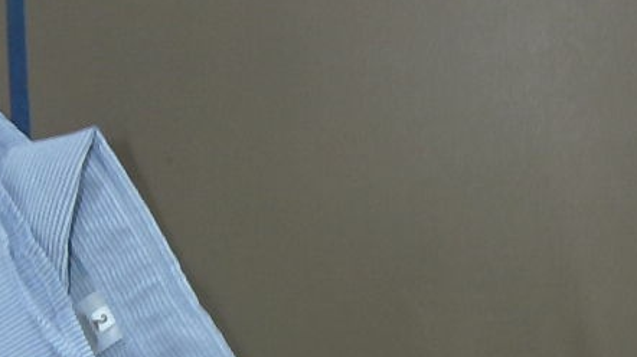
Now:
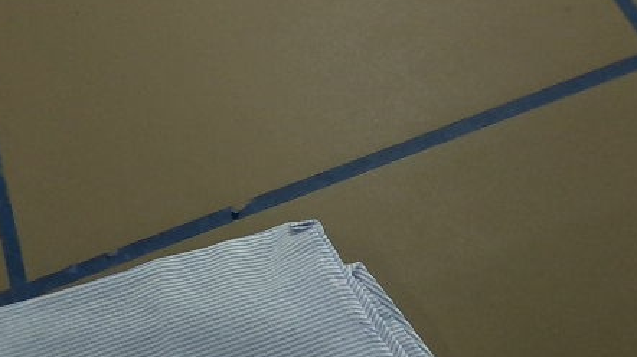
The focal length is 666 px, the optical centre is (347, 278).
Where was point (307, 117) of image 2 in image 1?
out of view
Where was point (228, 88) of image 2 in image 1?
[370, 348]
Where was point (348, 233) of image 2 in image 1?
out of view
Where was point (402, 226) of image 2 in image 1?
out of view
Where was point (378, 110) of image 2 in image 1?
out of view
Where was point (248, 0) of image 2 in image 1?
[422, 193]
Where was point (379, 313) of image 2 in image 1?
out of view
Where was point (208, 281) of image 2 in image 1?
out of view
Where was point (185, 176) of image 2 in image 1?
out of view
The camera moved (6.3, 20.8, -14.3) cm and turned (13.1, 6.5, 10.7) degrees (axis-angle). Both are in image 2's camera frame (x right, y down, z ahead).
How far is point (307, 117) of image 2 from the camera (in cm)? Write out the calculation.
Same point in image 1: out of view, so can't triangulate
Depth ~ 39.4 cm
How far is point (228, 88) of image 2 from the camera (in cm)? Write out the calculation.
Same point in image 1: (370, 348)
Lens distortion: small
With the camera's turn undone = (370, 348) rotated by (-13.1, -6.5, -10.7) degrees = (322, 509)
Disparity in y = 509 - 88 = 421 px
Pixels from centre = 509 - 278 = 231 px
Depth = (focal length * move down - pixels from centre * move ahead) / disparity = (666 * 20.8 - 231 * (-14.3)) / 421 = (13852.8 - (-3303.3)) / 421 = 17156.1 / 421 = 40.8 cm
